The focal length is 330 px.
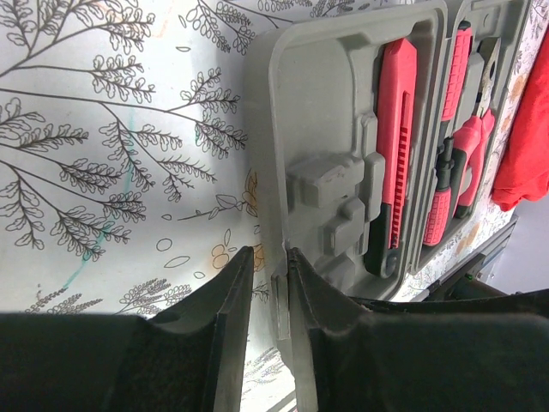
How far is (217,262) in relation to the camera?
0.508 feet

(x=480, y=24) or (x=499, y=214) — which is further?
(x=499, y=214)

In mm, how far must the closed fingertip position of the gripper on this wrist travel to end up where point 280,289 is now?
23

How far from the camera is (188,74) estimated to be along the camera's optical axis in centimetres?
11.4

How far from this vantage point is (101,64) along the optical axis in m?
0.095

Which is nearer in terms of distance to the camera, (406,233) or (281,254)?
(281,254)

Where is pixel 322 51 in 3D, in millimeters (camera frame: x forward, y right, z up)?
(146, 21, 70)

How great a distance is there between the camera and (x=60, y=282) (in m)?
0.110

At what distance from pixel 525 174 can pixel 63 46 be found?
1.634 ft

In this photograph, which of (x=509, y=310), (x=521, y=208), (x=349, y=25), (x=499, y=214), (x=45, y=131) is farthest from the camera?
(x=521, y=208)

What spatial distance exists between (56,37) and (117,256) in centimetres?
7.1

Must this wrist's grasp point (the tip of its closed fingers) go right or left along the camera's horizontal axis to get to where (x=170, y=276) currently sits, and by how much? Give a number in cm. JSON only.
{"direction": "left", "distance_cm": 4.1}

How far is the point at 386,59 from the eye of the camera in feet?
0.554

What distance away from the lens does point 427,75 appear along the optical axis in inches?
7.18

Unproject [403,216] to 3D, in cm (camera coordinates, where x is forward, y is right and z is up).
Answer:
(23.2, 8.9, -0.4)

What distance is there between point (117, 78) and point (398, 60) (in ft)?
0.436

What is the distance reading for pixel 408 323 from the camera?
0.033m

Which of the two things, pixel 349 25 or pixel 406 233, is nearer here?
pixel 349 25

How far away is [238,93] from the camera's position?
129 millimetres

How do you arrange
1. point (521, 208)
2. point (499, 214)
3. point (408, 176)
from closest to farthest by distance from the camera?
point (408, 176)
point (499, 214)
point (521, 208)

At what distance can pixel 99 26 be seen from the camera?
0.092 metres

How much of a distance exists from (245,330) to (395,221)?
0.493ft

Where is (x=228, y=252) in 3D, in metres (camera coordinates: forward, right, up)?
(0.158, -0.022, -0.020)

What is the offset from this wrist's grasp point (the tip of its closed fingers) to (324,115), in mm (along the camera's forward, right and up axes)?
(12, 27, 64)

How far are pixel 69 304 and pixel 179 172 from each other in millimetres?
60

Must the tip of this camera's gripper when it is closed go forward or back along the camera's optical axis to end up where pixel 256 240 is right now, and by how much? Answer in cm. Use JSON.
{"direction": "forward", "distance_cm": 1.9}

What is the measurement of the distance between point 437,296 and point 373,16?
1.291 ft
